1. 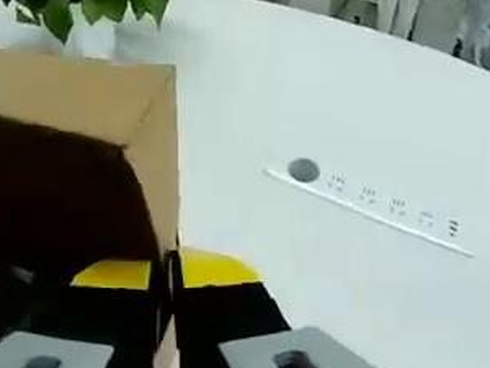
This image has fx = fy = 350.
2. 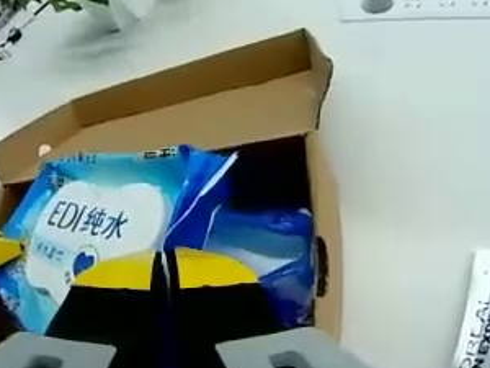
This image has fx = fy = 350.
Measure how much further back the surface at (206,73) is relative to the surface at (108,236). 6.9 in.
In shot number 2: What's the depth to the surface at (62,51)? 25.6 in.
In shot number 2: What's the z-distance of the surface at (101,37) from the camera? 23.3 in.
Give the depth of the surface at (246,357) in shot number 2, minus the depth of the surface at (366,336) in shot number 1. -8.8 in.
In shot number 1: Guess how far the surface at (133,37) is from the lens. 25.5 in.
